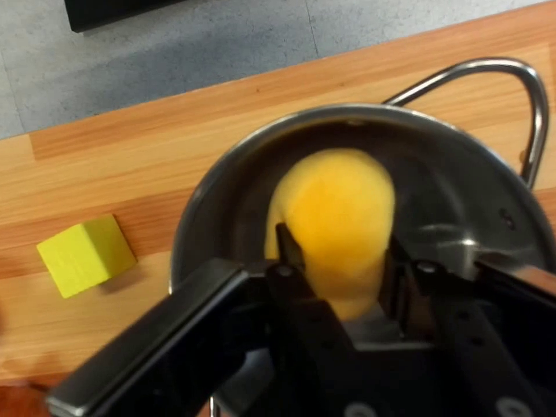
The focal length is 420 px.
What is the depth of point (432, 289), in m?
0.116
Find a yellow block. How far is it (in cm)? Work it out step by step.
Position in the image: (85, 253)
Edges: (72, 226), (101, 282)
Span in pixels = √((101 − 72)² + (282 − 226)²) = 63 px
True span ≈ 2.9 cm
Distance = focal length × true span ÷ span in pixels = 420 × 2.9 ÷ 63 = 19.3 cm
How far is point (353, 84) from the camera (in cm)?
18.9
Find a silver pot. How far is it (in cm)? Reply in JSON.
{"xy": [468, 210], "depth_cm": 16.1}
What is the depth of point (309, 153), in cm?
17.0
